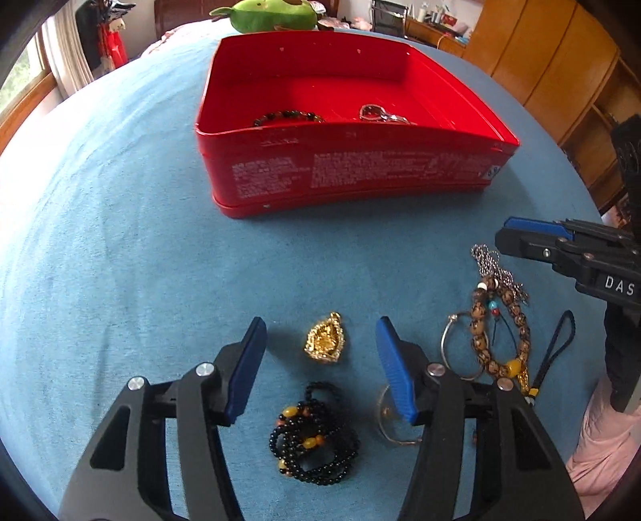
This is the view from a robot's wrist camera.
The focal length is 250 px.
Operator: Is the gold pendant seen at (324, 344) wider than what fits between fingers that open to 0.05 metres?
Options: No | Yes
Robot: No
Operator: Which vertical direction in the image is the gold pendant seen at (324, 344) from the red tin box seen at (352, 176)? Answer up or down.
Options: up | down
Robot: down
